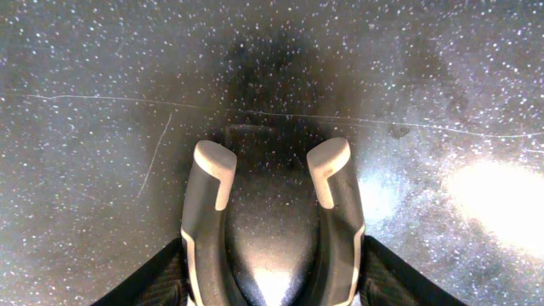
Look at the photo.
How far does the spot at pixel (x=356, y=64) lie from the point of view of this shot (millimeters)?
approximately 79 mm
Please tell me the depth of the spot at pixel (x=490, y=148) as seen from the camera. Report lengths in millimeters.
approximately 90 mm
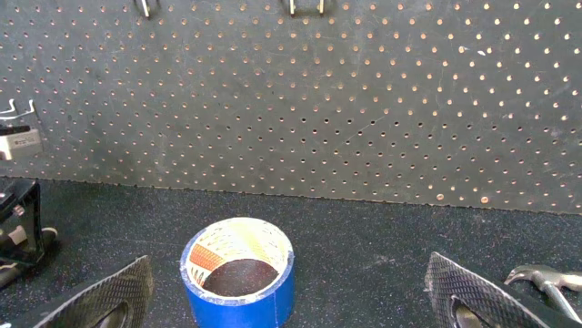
How far does the spot at pixel (x=378, y=18) lie from the point of view of this shot (millimeters)?
approximately 282 mm
Please tell me the depth of the spot at pixel (x=486, y=253) as seen from the camera. Report lengths in millimeters.
approximately 295 mm
